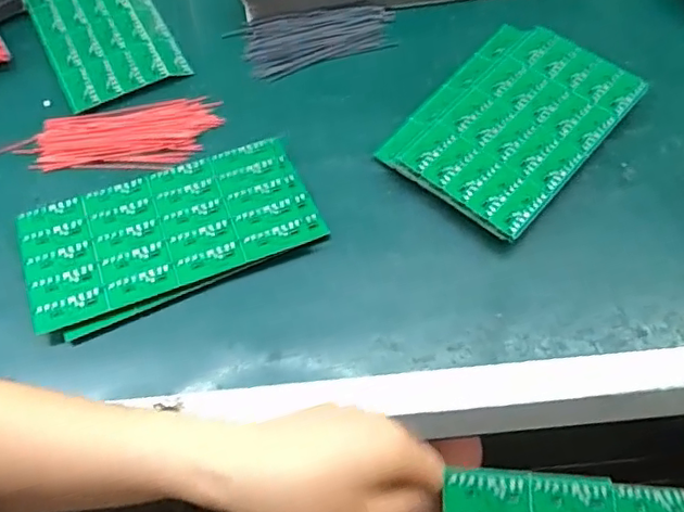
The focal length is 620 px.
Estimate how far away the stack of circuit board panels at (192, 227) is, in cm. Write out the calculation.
Endpoints: (25, 286), (298, 177)
Physical size ≈ 21.2 cm
Size in pixels = √((298 - 25)² + (286 - 177)²) = 294 px
Depth = focal length · physical size / size in pixels = 620 · 21.2 / 294 = 44.7 cm
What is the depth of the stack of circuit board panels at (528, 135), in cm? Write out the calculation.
Endpoints: (578, 45), (442, 199)
Physical size ≈ 16.2 cm
Size in pixels = √((578 - 442)² + (199 - 45)²) = 205 px
Depth = focal length · physical size / size in pixels = 620 · 16.2 / 205 = 49.0 cm
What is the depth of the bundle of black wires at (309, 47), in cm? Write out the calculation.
Endpoints: (243, 53), (393, 20)
Physical size ≈ 13.7 cm
Size in pixels = √((393 - 243)² + (53 - 20)²) = 154 px
Depth = focal length · physical size / size in pixels = 620 · 13.7 / 154 = 55.2 cm
